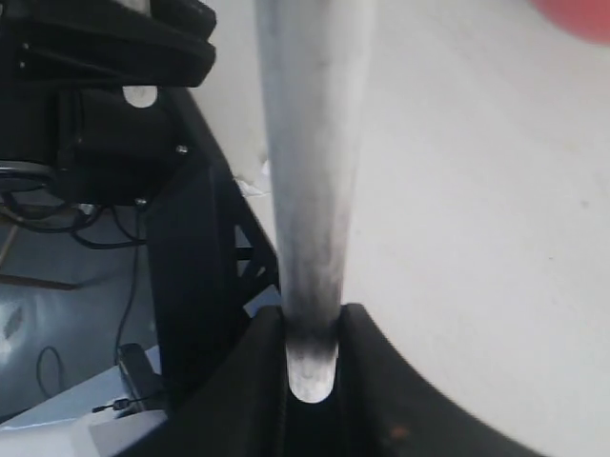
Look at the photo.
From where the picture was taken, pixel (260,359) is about 89 mm away.
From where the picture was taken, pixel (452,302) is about 294 mm away.
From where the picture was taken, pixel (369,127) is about 333 mm away.
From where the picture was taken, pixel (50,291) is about 2067 mm away.
